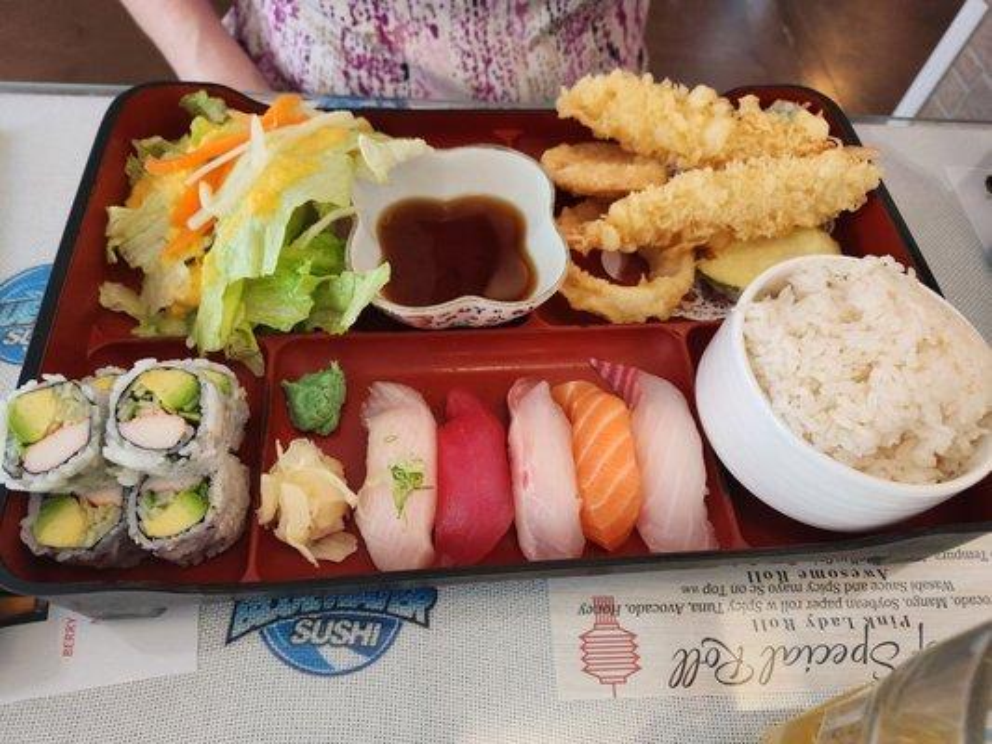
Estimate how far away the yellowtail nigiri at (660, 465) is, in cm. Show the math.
Opposite edges: (635, 367), (687, 552)
Actual size ≈ 8.1 cm
Size in the image = √((687 - 635)² + (552 - 367)²) = 192 px
Focal length ≈ 790 px
Depth = focal length × actual size / size in the image = 790 × 8.1 / 192 = 33.3 cm
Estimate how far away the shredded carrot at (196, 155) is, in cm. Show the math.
Opposite edges: (150, 173), (248, 137)
Actual size ≈ 4.9 cm
Size in the image = √((248 - 150)² + (173 - 137)²) = 104 px
Depth = focal length × actual size / size in the image = 790 × 4.9 / 104 = 37.2 cm
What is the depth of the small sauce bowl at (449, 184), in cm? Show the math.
Opposite edges: (347, 250), (568, 252)
Actual size ≈ 11.2 cm
Size in the image = √((568 - 347)² + (252 - 250)²) = 221 px
Depth = focal length × actual size / size in the image = 790 × 11.2 / 221 = 40.0 cm
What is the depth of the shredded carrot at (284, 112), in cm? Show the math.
Opposite edges: (261, 120), (305, 108)
Actual size ≈ 2.2 cm
Size in the image = √((305 - 261)² + (120 - 108)²) = 46 px
Depth = focal length × actual size / size in the image = 790 × 2.2 / 46 = 37.8 cm
